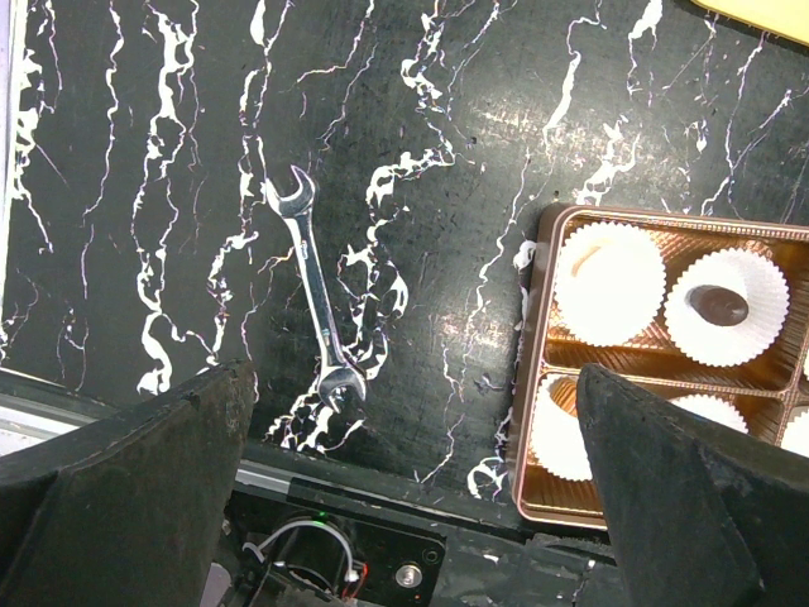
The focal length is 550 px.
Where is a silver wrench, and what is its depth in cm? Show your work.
Location: (339, 376)
Endpoints: (291, 195), (343, 386)
Size in the image = √((343 - 291)² + (386 - 195)²) = 198 px
Real size ≈ 13.9 cm
Distance = focal length · real size / size in the image = 550 · 13.9 / 198 = 38.6 cm
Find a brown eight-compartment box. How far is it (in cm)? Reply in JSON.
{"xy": [764, 385], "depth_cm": 33.8}
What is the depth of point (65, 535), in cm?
7.1
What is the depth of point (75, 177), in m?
0.371
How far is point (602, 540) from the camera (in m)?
0.416
